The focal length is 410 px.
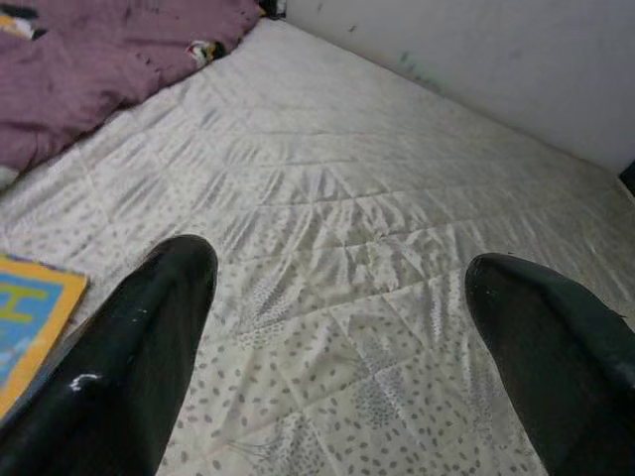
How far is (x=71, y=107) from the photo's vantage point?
0.557 meters

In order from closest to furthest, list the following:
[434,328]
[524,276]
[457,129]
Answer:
[524,276] → [434,328] → [457,129]

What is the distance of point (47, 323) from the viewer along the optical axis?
364mm

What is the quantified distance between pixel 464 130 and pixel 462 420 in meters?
0.901

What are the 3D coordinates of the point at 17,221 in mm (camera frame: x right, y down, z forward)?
(-320, -17, 428)

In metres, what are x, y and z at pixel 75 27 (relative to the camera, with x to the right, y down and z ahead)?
(-0.440, -0.382, 0.731)

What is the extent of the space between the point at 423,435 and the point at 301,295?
20.5cm

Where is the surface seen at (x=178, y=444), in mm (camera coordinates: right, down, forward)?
(-117, 172, 334)

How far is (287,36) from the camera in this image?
117.2 cm

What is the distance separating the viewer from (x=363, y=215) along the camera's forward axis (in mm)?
668

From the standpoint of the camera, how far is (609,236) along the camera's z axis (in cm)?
98.7

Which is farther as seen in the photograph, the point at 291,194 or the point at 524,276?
the point at 291,194

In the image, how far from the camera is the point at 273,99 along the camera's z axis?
85.1cm

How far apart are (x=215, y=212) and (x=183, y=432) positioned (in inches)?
11.24

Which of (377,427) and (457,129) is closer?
(377,427)

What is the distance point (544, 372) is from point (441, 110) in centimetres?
124.1

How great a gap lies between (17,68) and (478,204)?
836 millimetres

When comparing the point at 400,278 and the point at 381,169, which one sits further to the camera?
the point at 381,169

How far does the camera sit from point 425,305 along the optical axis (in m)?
0.566

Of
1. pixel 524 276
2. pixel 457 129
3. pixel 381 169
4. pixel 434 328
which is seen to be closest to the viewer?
pixel 524 276

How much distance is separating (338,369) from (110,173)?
383 mm

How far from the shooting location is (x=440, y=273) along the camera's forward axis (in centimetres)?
63.1

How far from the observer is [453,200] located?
822mm
